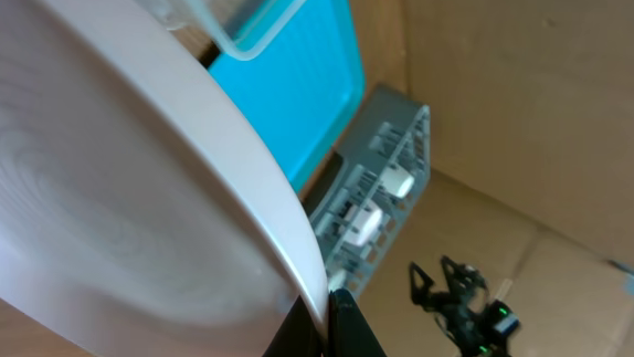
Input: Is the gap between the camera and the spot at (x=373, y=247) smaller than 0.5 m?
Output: No.
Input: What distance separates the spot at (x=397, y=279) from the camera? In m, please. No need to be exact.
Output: 1.20 m from the camera.
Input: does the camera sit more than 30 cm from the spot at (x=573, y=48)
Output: Yes.
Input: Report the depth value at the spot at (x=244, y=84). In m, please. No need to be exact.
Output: 0.39 m.
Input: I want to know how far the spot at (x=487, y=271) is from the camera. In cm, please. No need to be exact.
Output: That's 114 cm.
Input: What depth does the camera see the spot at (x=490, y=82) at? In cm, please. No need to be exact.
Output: The spot at (x=490, y=82) sits about 65 cm away.
